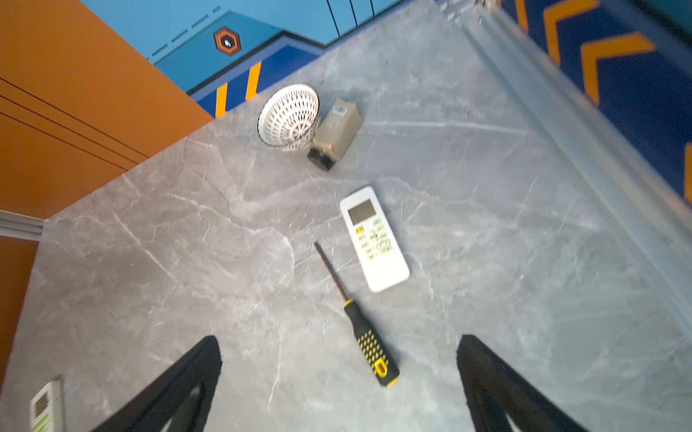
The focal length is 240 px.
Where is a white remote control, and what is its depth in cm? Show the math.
Position in the image: (380, 257)
Edge pixels: (351, 194), (392, 285)
Apparent size = √((392 - 351)² + (285 - 194)²) = 100 px
True size ≈ 13.2 cm
Depth = focal length × true size / apparent size = 240 × 13.2 / 100 = 31.7 cm
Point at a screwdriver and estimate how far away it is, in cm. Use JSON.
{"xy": [385, 371], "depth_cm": 26.4}
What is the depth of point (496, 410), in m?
0.079
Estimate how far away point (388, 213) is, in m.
0.350
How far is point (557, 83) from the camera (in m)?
0.349
